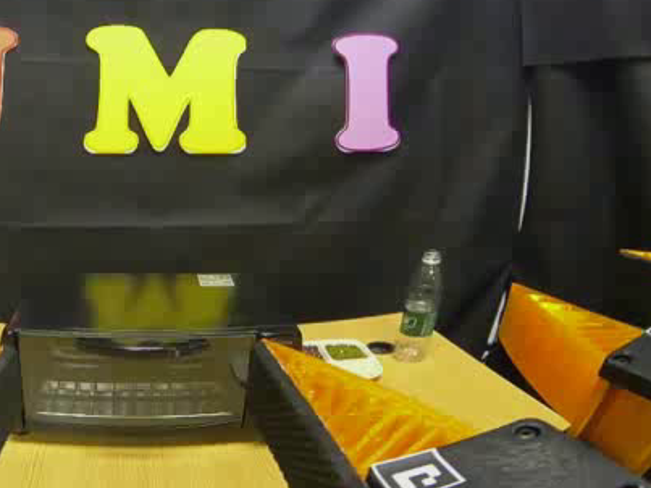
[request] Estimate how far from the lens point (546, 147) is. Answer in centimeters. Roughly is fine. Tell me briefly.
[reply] Its depth is about 109 centimeters.
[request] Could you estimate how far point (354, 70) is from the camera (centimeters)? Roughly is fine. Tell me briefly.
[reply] Its depth is about 101 centimeters.
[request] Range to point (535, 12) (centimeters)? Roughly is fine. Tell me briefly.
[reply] It's about 103 centimeters away.
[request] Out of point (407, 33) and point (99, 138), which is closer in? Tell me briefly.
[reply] Point (99, 138) is closest.
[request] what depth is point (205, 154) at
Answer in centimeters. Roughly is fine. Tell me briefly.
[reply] 94 centimeters from the camera.
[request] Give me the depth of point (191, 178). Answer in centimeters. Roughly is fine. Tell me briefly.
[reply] It's about 93 centimeters away.
